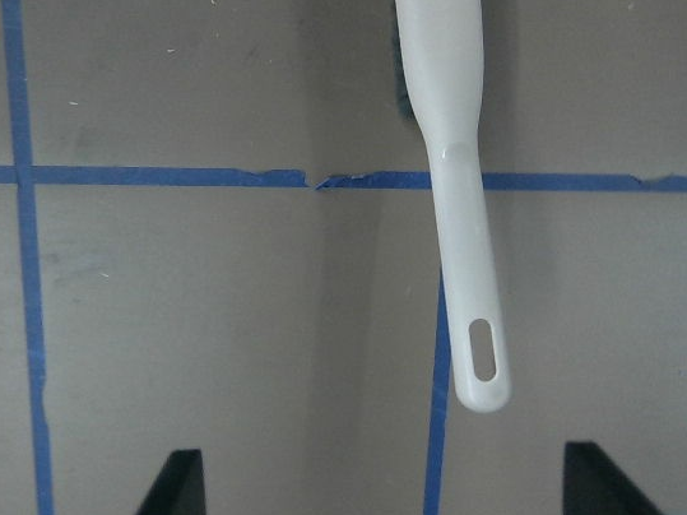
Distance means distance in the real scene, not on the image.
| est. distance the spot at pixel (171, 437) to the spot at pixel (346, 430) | 105 mm |
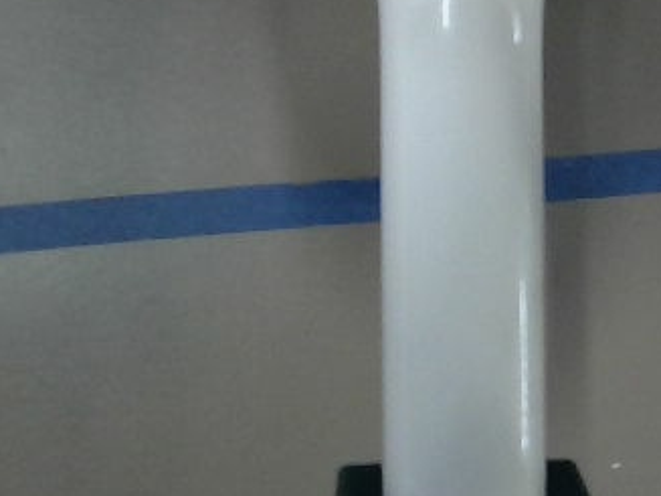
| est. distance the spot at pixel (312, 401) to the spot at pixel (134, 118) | 74 mm |
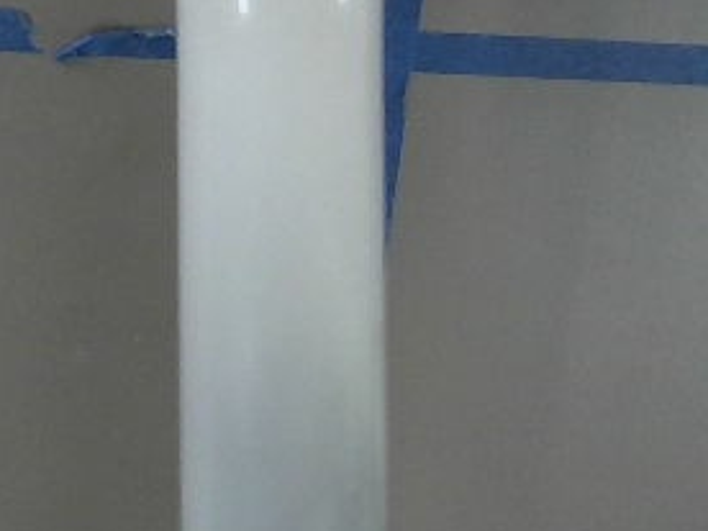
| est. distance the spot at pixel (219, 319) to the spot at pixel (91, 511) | 197 mm |
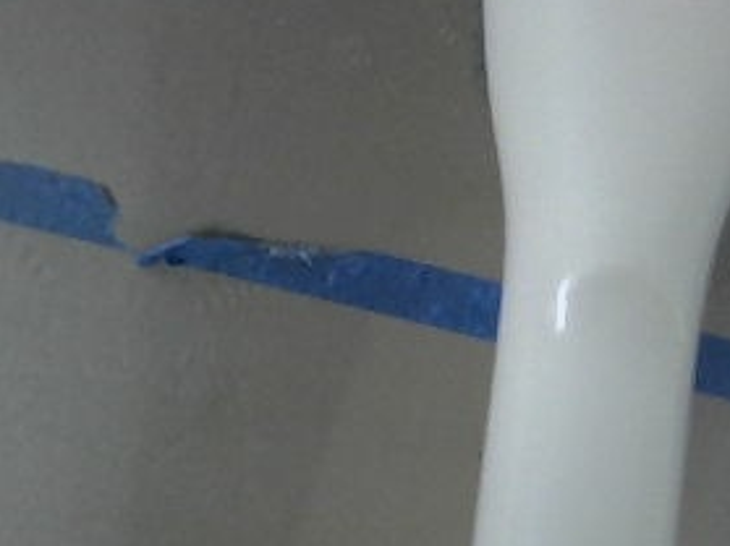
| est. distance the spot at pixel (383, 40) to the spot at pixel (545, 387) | 76 mm |
